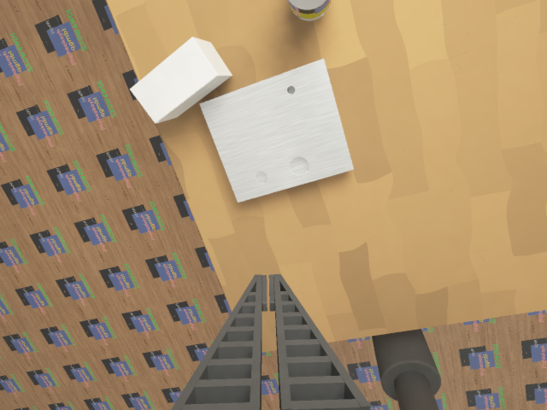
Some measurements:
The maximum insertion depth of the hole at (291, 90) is 1.4 cm.
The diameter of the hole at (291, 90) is 0.9 cm.
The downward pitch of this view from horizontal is 68 deg.
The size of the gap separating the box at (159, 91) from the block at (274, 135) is 0.6 cm.
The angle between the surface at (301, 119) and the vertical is 90 deg.
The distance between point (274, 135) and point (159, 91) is 14.0 cm.
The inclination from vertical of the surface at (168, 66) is 90 deg.
